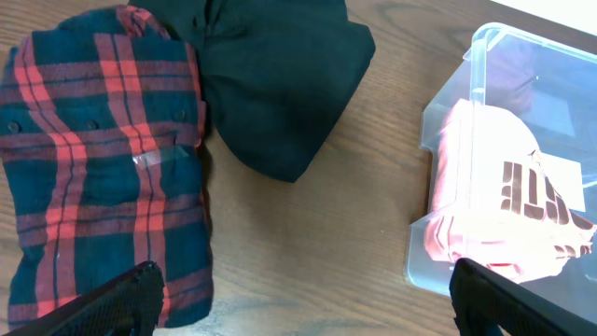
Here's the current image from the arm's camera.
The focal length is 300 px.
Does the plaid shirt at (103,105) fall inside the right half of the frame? no
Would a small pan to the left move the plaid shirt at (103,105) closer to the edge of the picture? no
